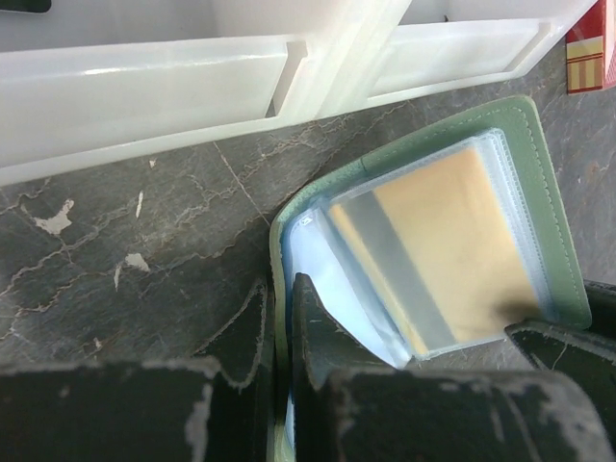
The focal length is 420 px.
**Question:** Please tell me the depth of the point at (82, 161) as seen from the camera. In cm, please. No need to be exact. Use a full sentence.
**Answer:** The point at (82, 161) sits 8 cm from the camera.

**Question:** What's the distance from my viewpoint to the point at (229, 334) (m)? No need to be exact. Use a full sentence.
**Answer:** From the lens, the point at (229, 334) is about 0.09 m away.

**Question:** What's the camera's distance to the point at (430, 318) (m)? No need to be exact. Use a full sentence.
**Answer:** From where the picture was taken, the point at (430, 318) is about 0.18 m away.

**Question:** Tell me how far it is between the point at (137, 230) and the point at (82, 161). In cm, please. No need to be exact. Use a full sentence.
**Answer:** The actual distance between the point at (137, 230) and the point at (82, 161) is close to 4 cm.

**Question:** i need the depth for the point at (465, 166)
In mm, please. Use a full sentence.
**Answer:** The estimated depth of the point at (465, 166) from the camera is 140 mm.

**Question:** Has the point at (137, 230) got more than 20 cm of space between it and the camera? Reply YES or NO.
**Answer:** NO

